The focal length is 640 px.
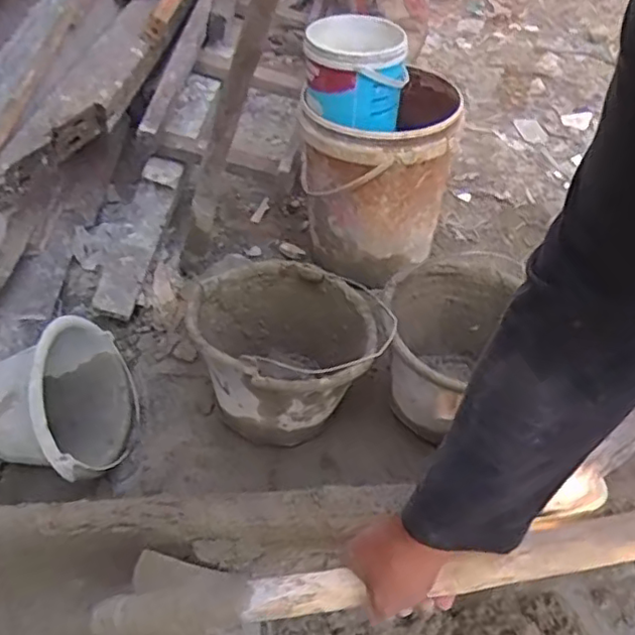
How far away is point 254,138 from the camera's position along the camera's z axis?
5.971ft

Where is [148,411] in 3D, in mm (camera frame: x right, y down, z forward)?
(-308, 172, 1162)

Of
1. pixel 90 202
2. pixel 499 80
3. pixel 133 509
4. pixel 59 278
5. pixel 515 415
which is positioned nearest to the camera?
pixel 515 415

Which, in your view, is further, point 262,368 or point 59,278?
point 59,278

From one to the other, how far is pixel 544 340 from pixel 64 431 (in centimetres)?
93.1

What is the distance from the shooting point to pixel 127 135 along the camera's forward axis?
1597 mm

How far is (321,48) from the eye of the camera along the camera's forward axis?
1.141 meters

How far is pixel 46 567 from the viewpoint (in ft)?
2.973

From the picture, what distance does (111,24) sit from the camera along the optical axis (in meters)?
1.656

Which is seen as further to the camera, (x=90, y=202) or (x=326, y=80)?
(x=90, y=202)

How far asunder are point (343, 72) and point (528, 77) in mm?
1194

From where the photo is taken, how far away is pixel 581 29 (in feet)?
7.483

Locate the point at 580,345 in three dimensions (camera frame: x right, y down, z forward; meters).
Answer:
(0.153, 0.016, 0.371)

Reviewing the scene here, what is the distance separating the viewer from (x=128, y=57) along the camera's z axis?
59.87 inches

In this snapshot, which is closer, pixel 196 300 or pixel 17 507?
pixel 17 507

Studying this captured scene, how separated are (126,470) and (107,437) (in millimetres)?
82

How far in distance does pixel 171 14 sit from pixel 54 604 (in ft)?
4.873

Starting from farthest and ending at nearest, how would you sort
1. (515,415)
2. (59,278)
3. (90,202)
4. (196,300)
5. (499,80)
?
(499,80), (90,202), (59,278), (196,300), (515,415)

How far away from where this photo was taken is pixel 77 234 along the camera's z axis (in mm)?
1431

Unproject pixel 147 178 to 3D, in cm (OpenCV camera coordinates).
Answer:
(-37.0, -30.1, 138.8)

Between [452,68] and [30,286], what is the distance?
1.532 m

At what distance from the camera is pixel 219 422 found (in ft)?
3.689

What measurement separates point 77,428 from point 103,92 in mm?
723
